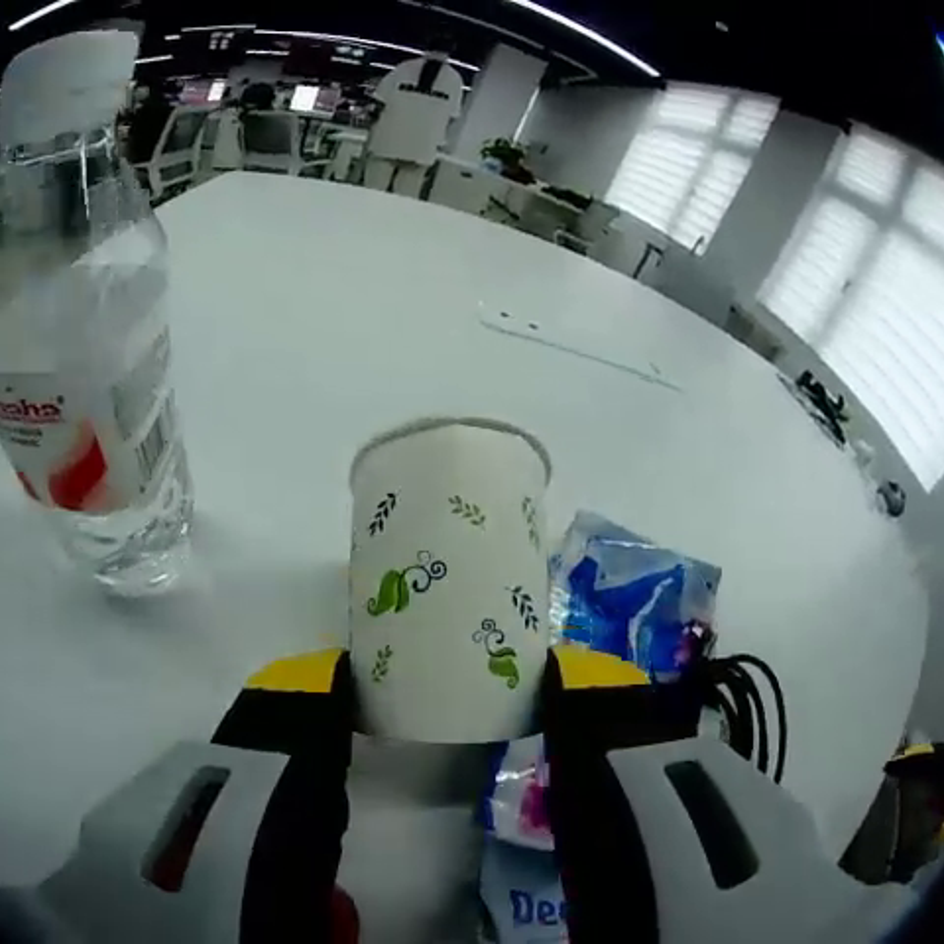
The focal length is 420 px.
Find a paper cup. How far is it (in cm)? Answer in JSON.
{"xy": [447, 559], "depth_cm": 9.5}
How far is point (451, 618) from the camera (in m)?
0.09
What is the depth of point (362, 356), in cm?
27.9
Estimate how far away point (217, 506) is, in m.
0.17
